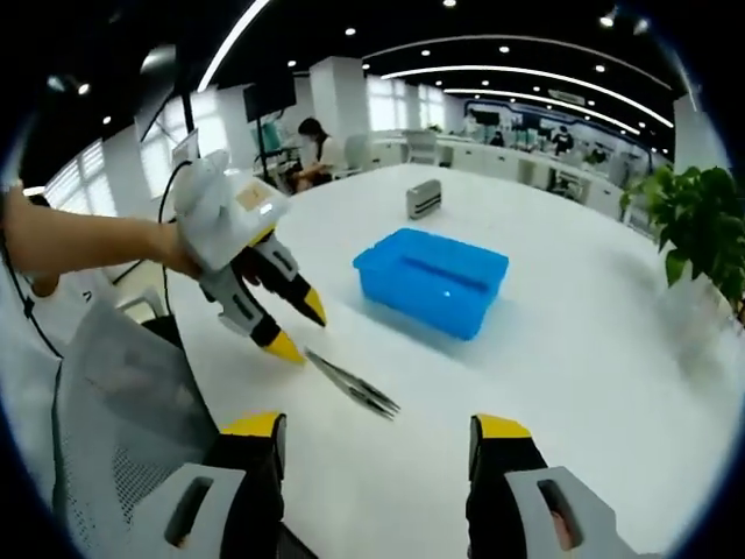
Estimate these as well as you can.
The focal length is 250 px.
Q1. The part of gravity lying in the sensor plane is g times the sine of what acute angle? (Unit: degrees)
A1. 55°

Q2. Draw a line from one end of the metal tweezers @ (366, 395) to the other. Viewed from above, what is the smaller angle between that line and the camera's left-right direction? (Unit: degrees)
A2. 40°

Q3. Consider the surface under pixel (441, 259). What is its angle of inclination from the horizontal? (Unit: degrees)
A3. 78°

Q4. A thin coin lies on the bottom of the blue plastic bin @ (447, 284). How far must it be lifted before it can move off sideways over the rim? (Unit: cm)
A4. 5.1 centimeters

